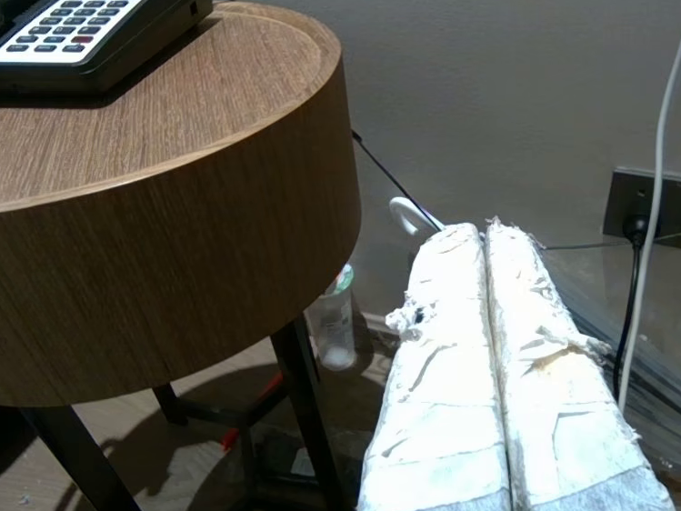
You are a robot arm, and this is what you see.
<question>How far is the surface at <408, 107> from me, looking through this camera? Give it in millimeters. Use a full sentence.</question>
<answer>The depth of the surface at <408, 107> is 722 mm.</answer>
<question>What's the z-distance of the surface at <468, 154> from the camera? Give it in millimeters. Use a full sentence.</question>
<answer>Along the camera's viewing axis, the surface at <468, 154> is 723 mm out.</answer>
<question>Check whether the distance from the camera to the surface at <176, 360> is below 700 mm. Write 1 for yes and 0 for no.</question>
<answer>1</answer>
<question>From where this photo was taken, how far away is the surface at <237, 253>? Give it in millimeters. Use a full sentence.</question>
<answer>The camera is separated from the surface at <237, 253> by 409 mm.</answer>
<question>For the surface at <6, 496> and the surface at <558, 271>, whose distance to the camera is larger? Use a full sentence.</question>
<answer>Of the surface at <6, 496> and the surface at <558, 271>, the camera is farther from the surface at <6, 496>.</answer>
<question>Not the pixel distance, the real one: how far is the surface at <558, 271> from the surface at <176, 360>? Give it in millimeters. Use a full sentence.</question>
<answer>As the crow flies, the surface at <558, 271> to the surface at <176, 360> is 531 mm.</answer>
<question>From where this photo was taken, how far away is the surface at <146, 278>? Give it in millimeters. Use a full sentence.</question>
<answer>The surface at <146, 278> appears at a camera distance of 384 mm.</answer>
